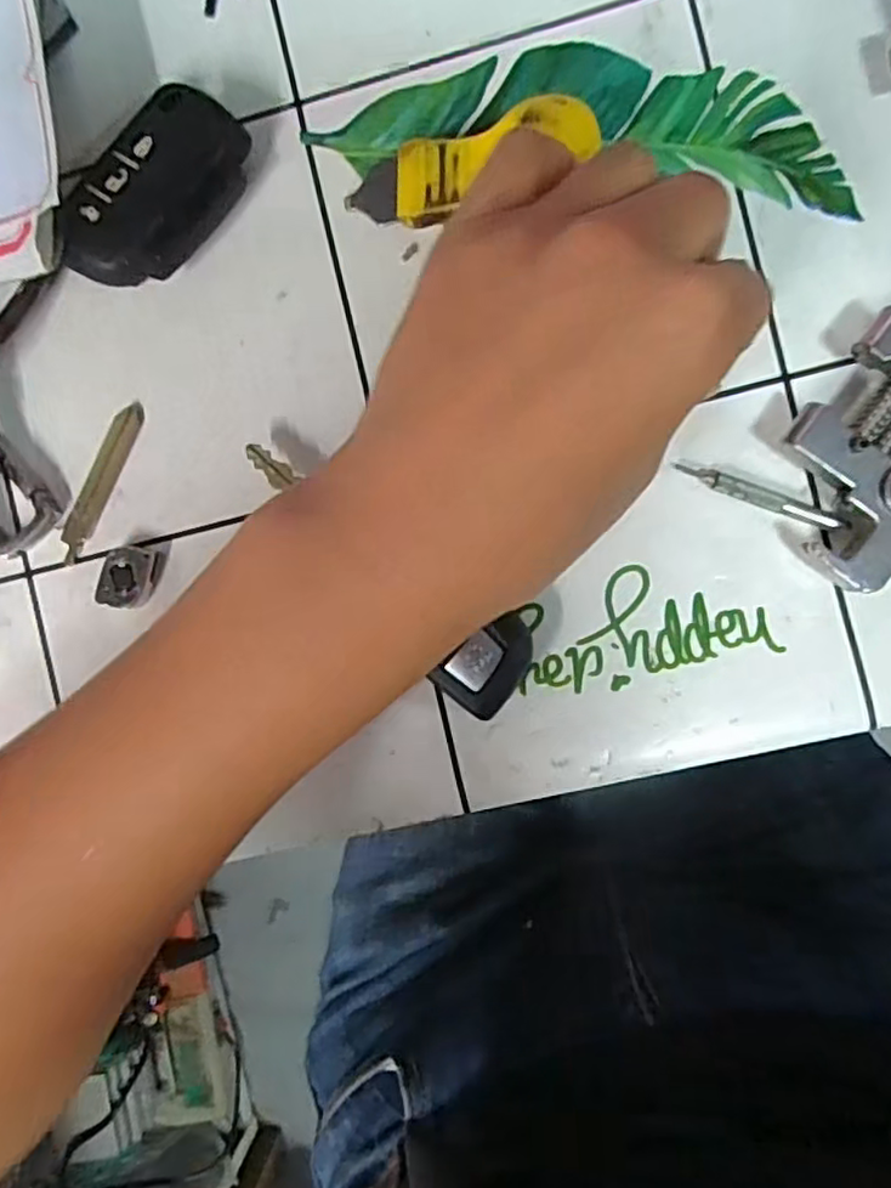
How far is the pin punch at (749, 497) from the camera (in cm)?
21.6
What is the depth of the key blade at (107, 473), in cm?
23.7
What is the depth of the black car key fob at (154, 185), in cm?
22.4
